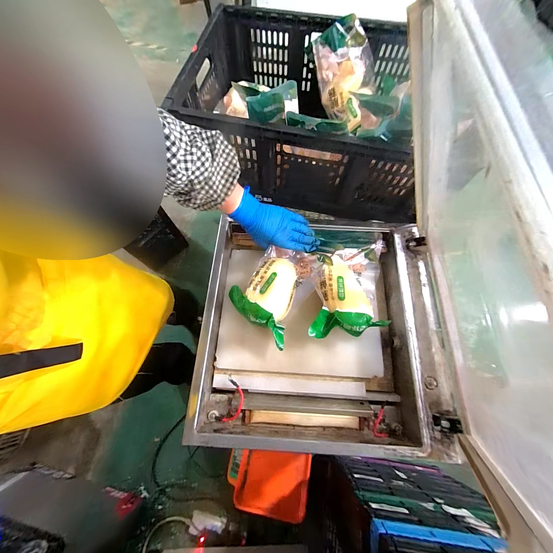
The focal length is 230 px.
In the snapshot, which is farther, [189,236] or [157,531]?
[189,236]

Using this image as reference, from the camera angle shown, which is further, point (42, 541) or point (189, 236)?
point (189, 236)

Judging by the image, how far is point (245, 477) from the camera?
2.441 feet

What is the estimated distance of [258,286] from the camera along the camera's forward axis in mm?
461

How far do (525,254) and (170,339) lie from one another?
1095 millimetres

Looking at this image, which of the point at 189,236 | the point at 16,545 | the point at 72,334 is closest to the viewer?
the point at 72,334

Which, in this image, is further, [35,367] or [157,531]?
[157,531]

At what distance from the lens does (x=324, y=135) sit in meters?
0.42

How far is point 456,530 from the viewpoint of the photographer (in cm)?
45.5

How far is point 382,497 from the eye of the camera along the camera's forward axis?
54.9cm

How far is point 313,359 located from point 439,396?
0.746 ft

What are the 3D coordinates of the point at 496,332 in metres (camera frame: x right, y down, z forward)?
(0.319, 0.081, 0.338)

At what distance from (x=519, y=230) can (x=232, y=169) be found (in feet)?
1.38

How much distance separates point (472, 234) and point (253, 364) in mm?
446

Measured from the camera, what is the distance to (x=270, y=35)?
2.004 ft

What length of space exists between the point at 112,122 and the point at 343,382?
0.53 meters

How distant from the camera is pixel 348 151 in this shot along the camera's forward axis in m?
0.43

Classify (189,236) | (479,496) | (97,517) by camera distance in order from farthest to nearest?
(189,236)
(97,517)
(479,496)

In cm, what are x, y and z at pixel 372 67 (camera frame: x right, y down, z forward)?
(25.4, -55.2, 61.7)

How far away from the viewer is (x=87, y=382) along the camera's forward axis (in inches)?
19.04

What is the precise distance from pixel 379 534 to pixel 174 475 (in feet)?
2.50

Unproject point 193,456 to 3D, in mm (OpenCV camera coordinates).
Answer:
(-314, 679, 881)

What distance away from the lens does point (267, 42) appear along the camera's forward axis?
628 mm
